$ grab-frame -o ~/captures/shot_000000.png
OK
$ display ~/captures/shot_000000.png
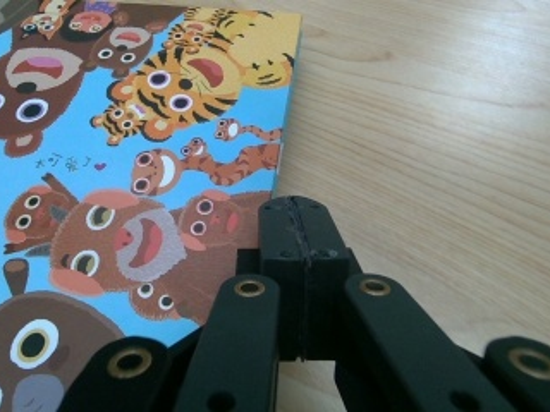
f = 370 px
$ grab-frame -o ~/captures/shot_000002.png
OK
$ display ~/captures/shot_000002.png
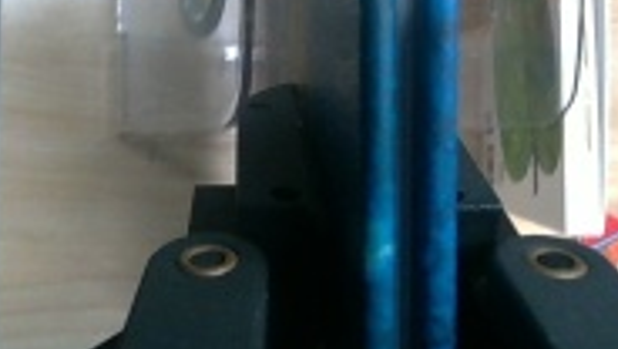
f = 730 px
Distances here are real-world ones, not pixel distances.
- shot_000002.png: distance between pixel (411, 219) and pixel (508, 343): 1.6 cm
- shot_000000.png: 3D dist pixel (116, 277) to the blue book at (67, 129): 5.9 cm
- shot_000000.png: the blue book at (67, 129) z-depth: 12.5 cm
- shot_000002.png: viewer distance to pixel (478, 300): 7.9 cm
